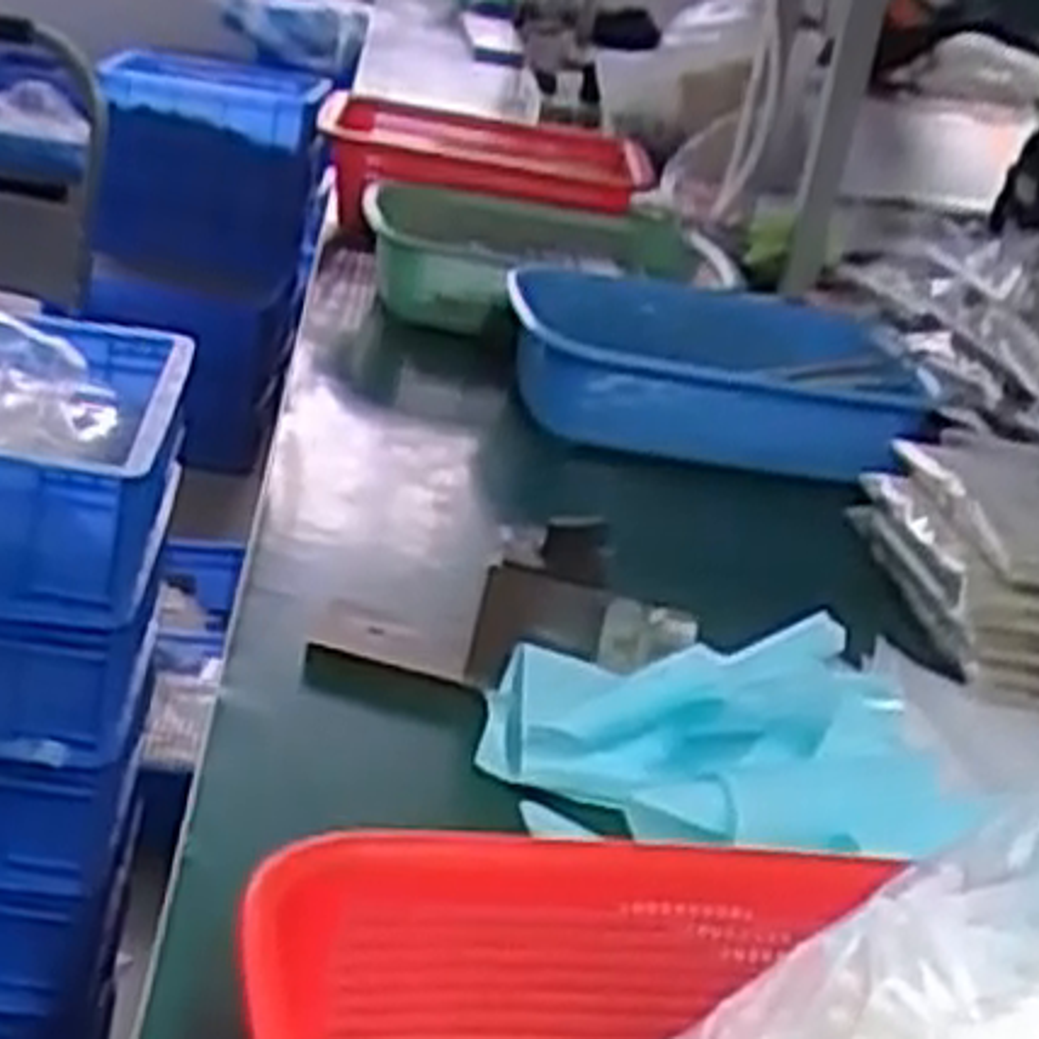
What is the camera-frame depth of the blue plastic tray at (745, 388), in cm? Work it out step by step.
Edge pixels: (517, 347), (932, 410)
Real size across the line of sight: about 29.7 cm
Size in the image = sqrt((932 - 517)^2 + (410 - 347)^2) = 420 px
Focal length: about 1700 px
Distance = focal length * real size / size in the image = 1700 * 29.7 / 420 = 120.2 cm
